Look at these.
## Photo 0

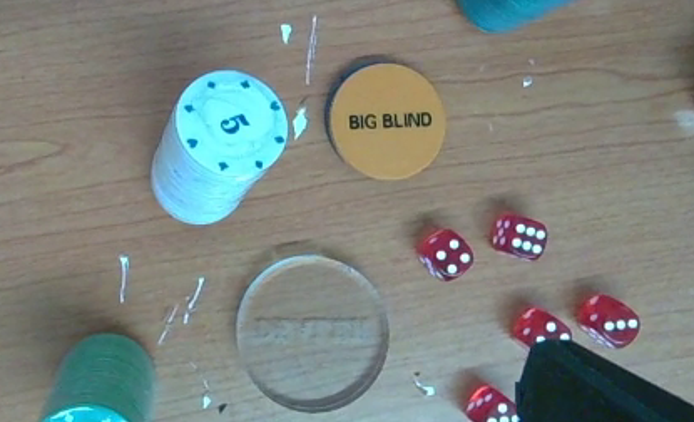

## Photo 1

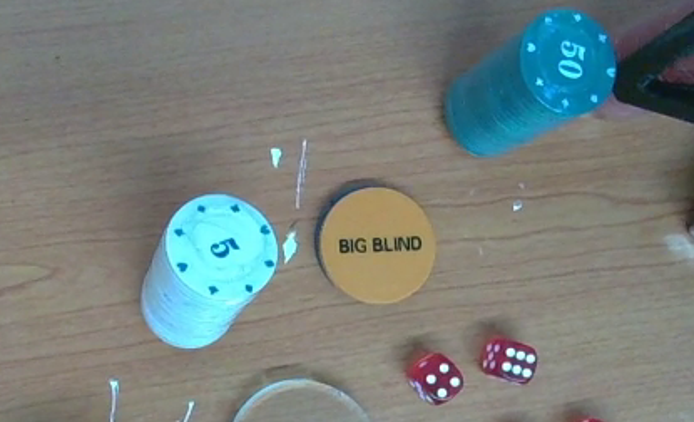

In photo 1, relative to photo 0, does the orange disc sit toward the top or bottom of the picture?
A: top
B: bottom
B
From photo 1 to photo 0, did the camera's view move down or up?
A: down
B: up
A
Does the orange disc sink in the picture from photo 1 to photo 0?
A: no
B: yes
A
